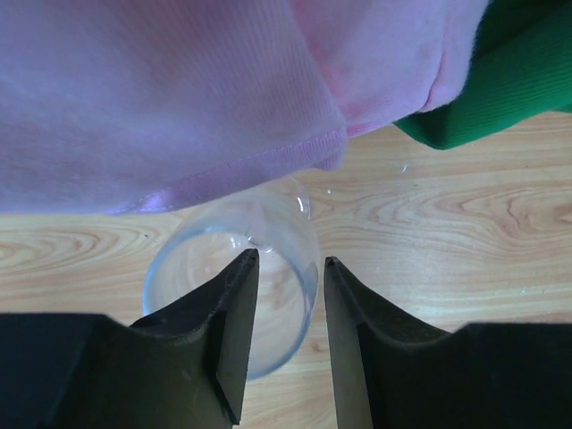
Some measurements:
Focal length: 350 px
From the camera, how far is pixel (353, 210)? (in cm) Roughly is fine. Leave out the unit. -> 29
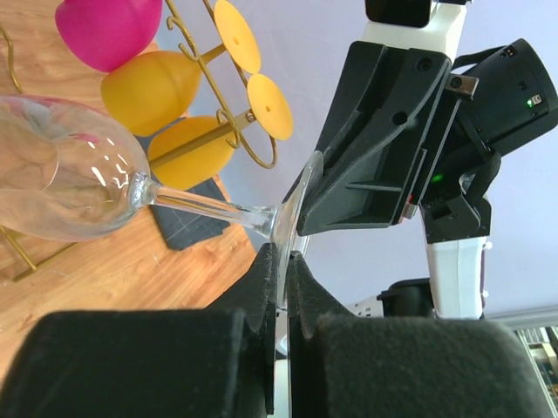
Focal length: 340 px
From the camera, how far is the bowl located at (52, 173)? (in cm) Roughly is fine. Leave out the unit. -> 14
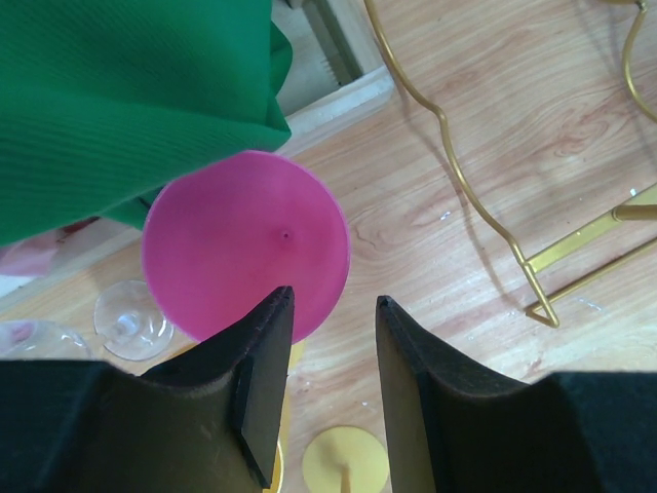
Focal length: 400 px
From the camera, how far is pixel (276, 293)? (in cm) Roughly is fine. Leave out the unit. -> 14
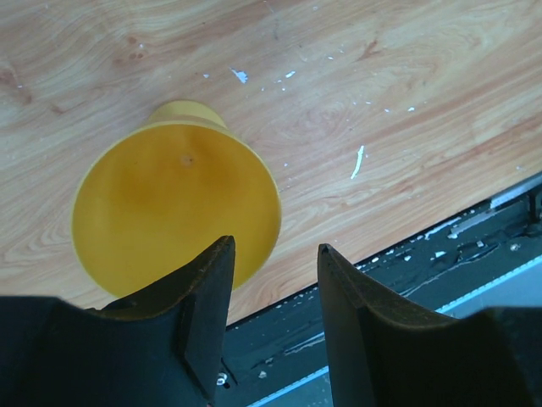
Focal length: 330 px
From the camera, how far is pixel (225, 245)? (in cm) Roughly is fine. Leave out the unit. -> 13
